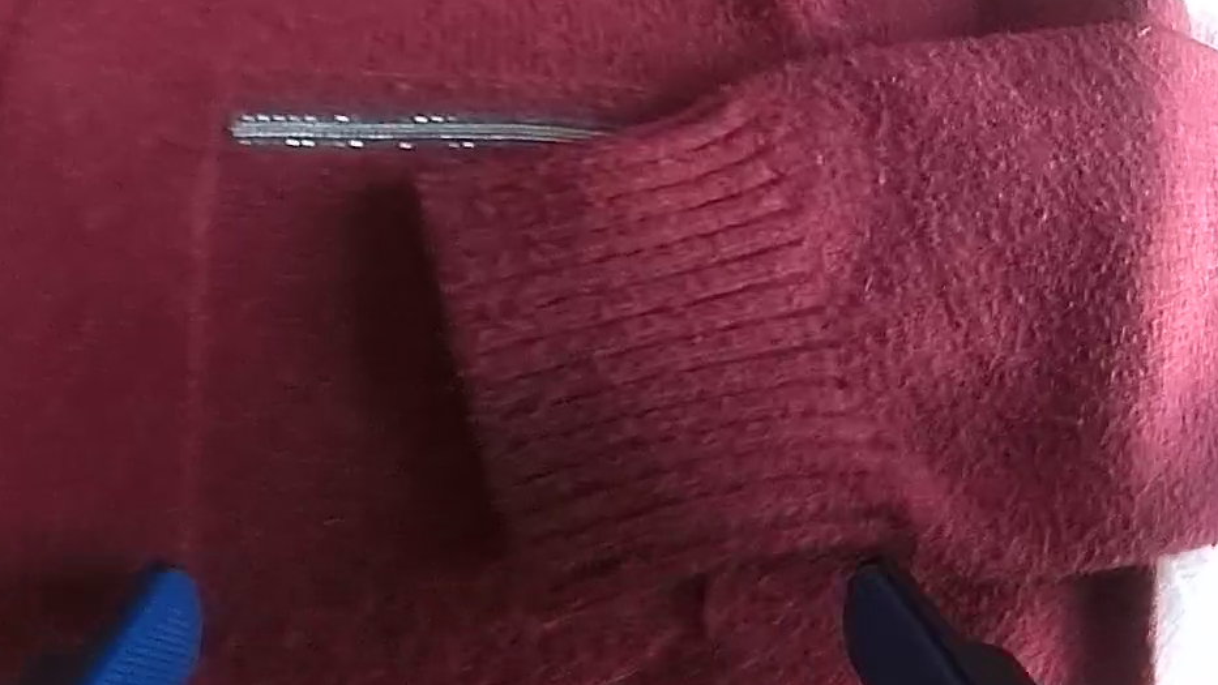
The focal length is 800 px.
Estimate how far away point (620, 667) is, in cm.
12.3
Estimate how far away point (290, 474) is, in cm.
12.3
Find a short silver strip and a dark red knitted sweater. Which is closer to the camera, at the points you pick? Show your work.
Short silver strip: at (393, 128), depth: about 13.9 cm
Dark red knitted sweater: at (1, 360), depth: about 11.8 cm
Compare the depths: 11.8 < 13.9
Answer: dark red knitted sweater
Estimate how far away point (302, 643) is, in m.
0.117
